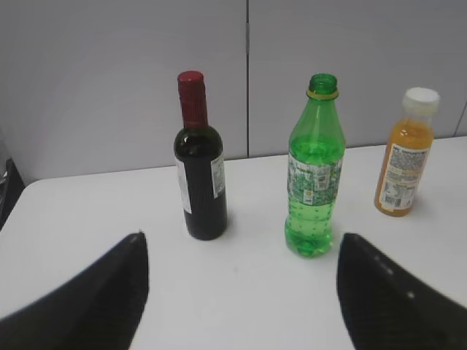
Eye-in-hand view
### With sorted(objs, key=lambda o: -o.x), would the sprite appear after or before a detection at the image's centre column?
before

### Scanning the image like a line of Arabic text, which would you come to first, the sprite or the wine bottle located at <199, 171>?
the sprite

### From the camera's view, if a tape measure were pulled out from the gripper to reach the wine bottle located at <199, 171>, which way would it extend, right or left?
left

